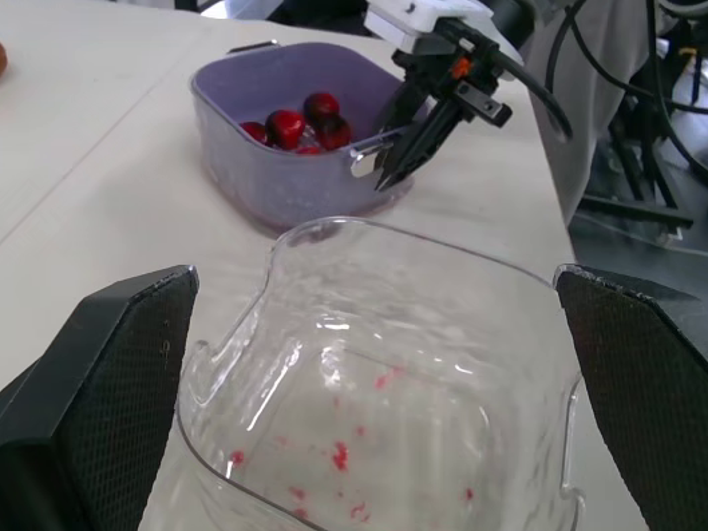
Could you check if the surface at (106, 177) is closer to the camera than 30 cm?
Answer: no
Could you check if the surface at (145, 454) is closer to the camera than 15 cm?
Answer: yes
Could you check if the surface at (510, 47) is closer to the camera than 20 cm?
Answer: no
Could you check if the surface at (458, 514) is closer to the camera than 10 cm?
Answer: no
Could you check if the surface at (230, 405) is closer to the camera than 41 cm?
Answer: yes
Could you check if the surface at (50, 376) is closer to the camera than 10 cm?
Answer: yes
